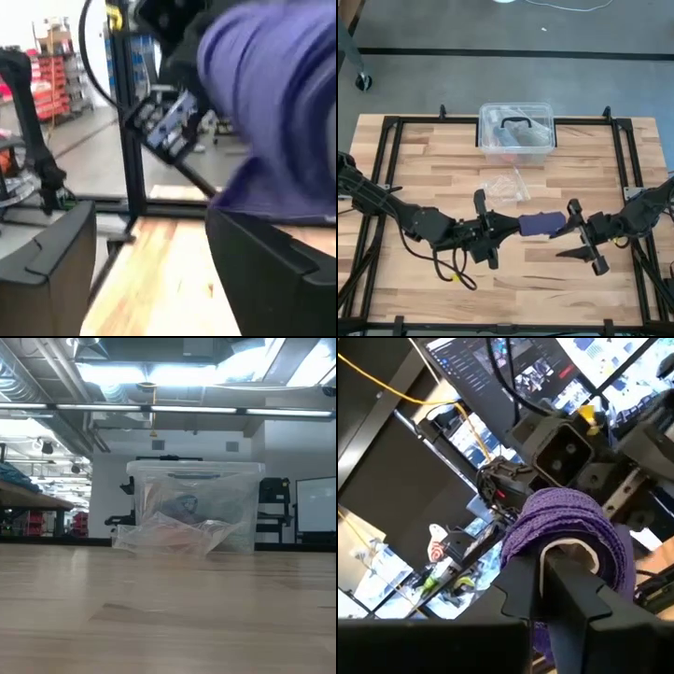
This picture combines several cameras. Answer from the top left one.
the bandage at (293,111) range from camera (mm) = 69
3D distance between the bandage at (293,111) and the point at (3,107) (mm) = 3394
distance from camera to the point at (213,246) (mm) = 103
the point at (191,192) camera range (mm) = 817
